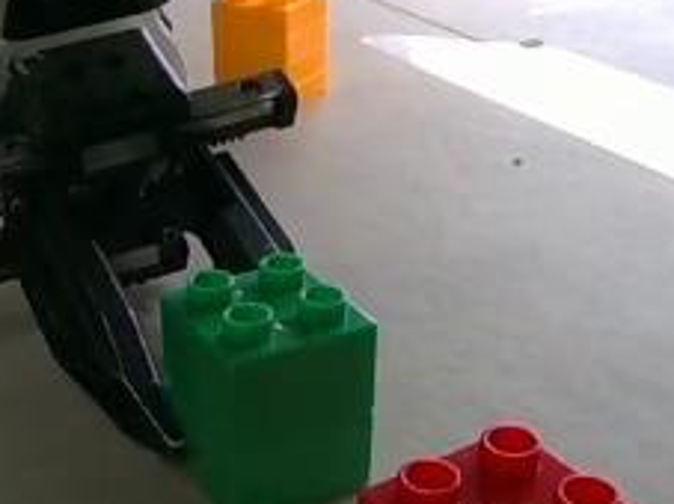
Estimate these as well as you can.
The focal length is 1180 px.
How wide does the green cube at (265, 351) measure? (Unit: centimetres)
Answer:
4.0
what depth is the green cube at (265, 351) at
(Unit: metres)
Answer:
0.208
